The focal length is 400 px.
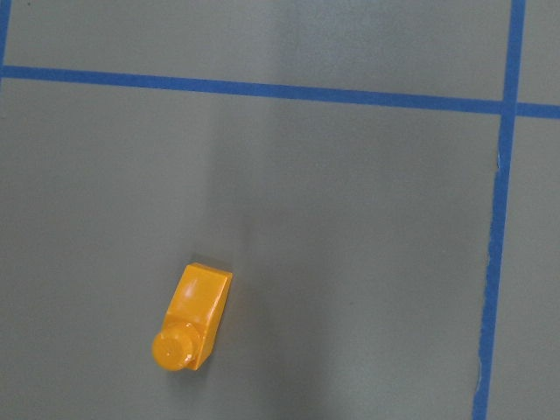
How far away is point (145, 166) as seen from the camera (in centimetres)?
31.2

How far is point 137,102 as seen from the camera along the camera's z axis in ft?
1.030

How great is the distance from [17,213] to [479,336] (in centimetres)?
36.2

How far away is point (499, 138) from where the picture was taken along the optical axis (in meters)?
0.290

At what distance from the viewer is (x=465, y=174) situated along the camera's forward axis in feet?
0.955

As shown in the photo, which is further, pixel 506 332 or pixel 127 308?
pixel 127 308

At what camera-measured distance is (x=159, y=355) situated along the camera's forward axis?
9.89 inches

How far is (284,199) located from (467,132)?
0.141 meters

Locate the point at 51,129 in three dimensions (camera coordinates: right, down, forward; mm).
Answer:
(-182, -63, 319)

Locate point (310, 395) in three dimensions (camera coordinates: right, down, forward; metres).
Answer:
(0.021, 0.136, 0.295)

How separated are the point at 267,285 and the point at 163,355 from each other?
0.087 meters

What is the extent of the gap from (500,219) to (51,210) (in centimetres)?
33.8

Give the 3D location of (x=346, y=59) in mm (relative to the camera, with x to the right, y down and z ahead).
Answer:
(49, -111, 301)

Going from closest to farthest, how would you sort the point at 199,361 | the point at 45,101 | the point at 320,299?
1. the point at 199,361
2. the point at 320,299
3. the point at 45,101

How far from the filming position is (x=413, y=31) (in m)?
0.298

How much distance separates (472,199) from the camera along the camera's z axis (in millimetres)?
290

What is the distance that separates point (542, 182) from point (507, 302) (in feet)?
0.291

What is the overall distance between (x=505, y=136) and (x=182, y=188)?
0.239m

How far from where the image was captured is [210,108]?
12.16 inches

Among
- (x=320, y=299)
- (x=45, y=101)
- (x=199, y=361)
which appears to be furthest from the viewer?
(x=45, y=101)

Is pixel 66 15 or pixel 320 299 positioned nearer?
pixel 320 299

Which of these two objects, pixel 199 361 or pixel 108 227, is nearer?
pixel 199 361

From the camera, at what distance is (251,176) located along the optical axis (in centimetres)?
30.4
